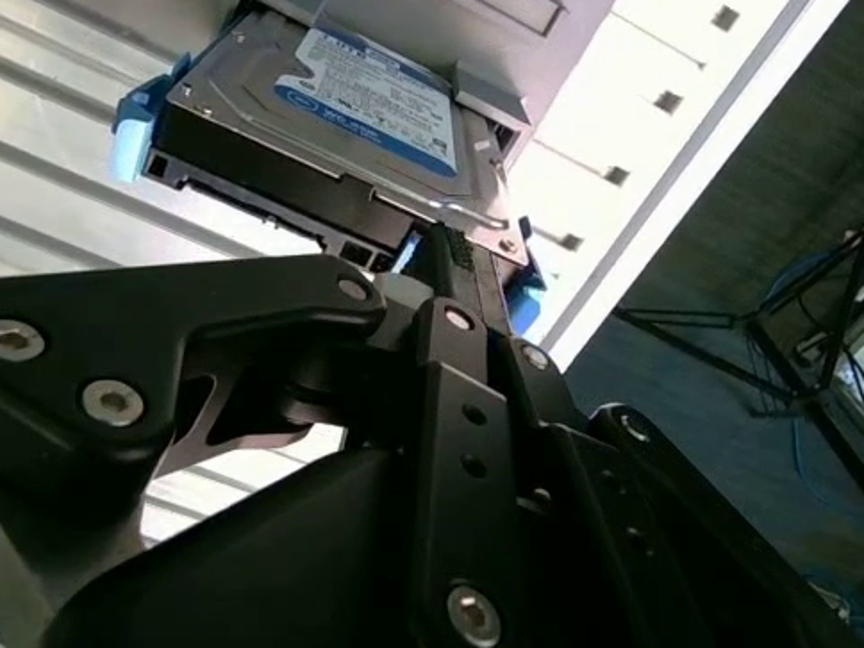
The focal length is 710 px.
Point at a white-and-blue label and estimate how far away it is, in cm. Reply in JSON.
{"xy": [368, 99], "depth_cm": 23.0}
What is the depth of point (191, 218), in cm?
35.2
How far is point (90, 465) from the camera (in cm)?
7.1
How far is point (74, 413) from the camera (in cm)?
7.3
